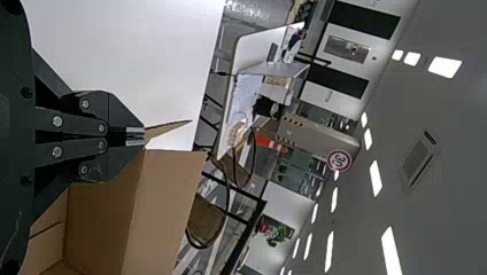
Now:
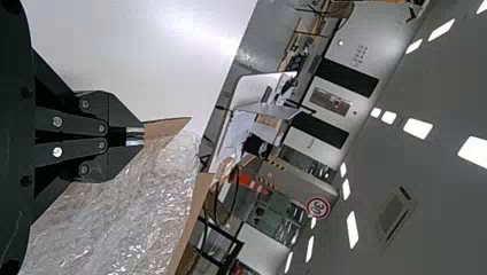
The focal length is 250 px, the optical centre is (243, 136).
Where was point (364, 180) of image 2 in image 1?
[386, 128]
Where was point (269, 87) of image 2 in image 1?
[274, 44]
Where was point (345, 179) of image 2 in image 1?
[366, 129]
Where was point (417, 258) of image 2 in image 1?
[442, 201]
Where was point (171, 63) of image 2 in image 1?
[148, 38]
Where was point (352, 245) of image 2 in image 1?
[375, 194]
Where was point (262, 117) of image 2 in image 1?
[270, 77]
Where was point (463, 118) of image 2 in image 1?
out of view
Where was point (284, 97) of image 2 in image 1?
[292, 53]
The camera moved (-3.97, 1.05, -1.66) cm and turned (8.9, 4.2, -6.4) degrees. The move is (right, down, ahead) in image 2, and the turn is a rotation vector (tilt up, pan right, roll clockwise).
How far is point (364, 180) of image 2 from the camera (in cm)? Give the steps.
Same point in image 1: (386, 128)
Lens distortion: small
Without the rotation = (386, 128) rotated by (-8.9, -4.2, 6.4) degrees = (362, 181)
Shift in x = 362 − 364 = -2 px, too small to triangulate
Depth ≈ 609.5 cm
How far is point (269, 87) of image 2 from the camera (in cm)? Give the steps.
Same point in image 1: (274, 44)
Lens distortion: small
Without the rotation = (274, 44) rotated by (-8.9, -4.2, 6.4) degrees = (262, 89)
Shift in x = 262 − 269 = -7 px, too small to triangulate
Depth ≈ 143.5 cm
